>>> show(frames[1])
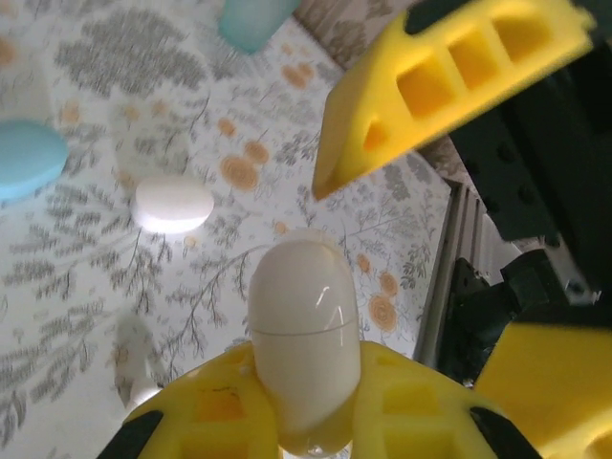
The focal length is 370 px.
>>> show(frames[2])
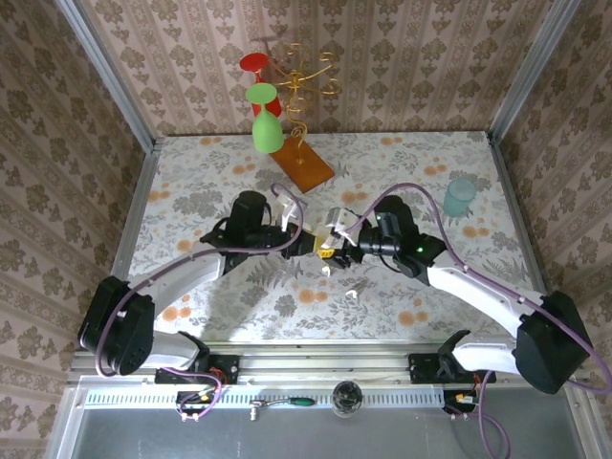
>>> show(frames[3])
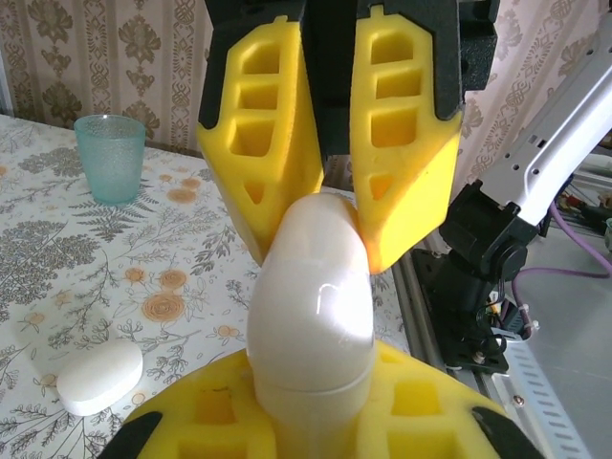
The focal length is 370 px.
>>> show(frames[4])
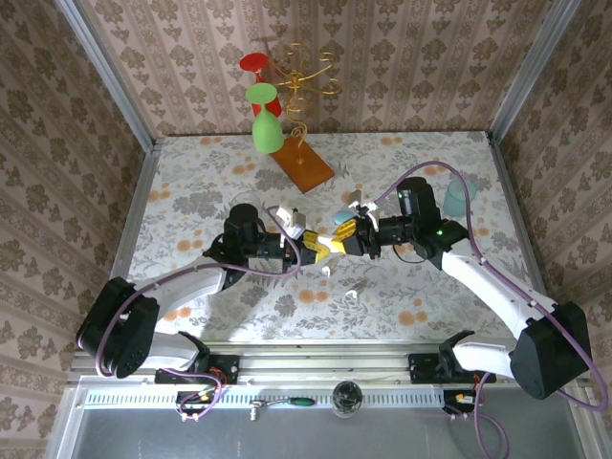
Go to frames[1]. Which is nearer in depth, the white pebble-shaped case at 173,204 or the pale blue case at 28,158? the pale blue case
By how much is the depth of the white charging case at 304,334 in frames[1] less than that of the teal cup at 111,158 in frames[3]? 37.3 centimeters
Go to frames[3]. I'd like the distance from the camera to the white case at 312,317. 5.5 centimeters
